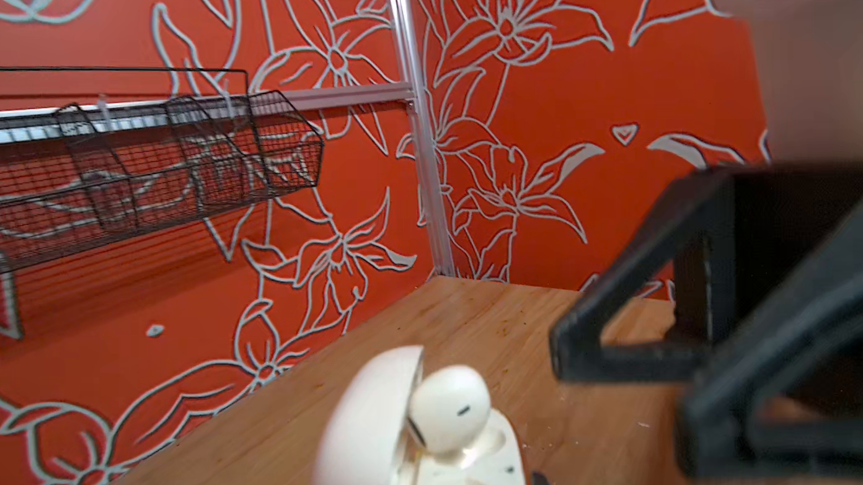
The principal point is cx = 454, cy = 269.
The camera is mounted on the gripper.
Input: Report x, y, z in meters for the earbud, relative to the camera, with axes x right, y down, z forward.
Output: -0.003, 0.027, 0.087
